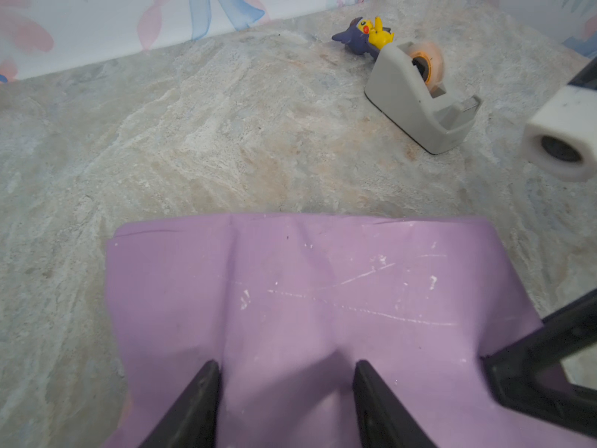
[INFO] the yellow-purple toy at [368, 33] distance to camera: 13.0 in
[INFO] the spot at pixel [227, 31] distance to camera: 15.3 in
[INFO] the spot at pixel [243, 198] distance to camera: 8.9 in
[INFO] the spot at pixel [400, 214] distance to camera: 9.2 in
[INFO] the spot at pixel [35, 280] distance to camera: 6.9 in
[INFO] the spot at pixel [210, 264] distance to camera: 4.3 in
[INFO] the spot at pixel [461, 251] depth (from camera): 4.7 in
